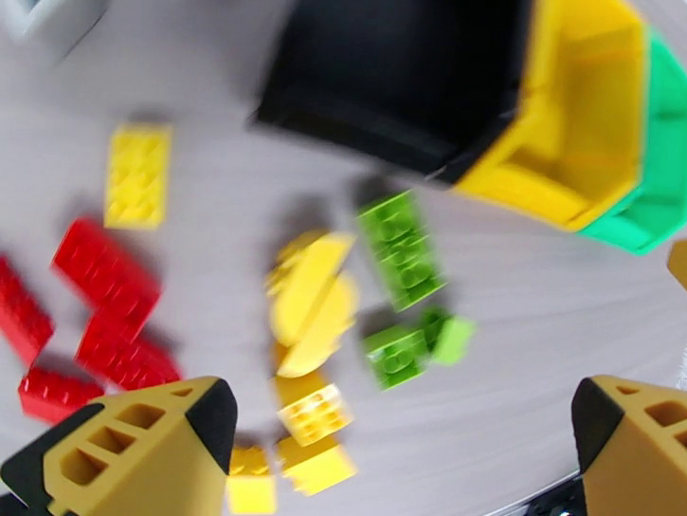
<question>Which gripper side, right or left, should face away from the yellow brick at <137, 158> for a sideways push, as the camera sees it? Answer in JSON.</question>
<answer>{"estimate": "right"}</answer>
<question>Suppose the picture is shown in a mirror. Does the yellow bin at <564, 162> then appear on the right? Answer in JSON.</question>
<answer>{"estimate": "no"}</answer>
